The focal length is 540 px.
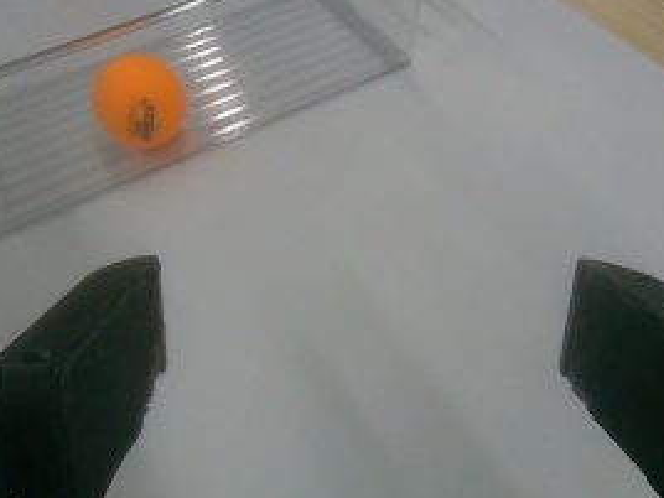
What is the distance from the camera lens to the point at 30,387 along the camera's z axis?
2.41 inches

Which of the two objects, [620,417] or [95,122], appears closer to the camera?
[620,417]

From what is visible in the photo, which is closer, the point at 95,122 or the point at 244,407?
the point at 244,407

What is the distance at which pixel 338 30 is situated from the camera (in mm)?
302

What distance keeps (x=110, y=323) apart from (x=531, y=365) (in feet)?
0.543

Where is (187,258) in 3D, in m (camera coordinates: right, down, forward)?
(-0.060, 0.004, 0.222)

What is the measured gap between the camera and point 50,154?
0.251m

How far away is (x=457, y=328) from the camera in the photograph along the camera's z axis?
0.206 metres

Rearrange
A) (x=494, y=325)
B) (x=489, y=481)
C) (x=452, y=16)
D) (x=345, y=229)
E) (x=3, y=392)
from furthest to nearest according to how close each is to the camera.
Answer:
(x=452, y=16) → (x=345, y=229) → (x=494, y=325) → (x=489, y=481) → (x=3, y=392)

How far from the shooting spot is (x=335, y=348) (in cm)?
20.1

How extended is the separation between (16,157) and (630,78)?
312mm

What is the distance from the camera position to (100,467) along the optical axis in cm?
7.1

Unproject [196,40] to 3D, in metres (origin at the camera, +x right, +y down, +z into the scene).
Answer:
(-0.075, -0.116, 0.297)

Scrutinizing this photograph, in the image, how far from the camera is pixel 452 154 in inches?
10.06

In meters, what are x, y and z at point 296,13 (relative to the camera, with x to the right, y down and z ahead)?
(-0.021, -0.136, 0.311)

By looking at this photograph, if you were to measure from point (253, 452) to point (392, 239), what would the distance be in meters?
0.101

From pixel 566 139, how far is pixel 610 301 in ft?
0.652

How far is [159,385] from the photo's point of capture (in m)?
0.193

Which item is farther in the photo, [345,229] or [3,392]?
[345,229]

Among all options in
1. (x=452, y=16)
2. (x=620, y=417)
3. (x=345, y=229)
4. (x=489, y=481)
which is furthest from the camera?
(x=452, y=16)

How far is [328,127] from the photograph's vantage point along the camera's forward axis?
26.5 centimetres

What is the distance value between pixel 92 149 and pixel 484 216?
0.184m

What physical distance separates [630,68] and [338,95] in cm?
15.8
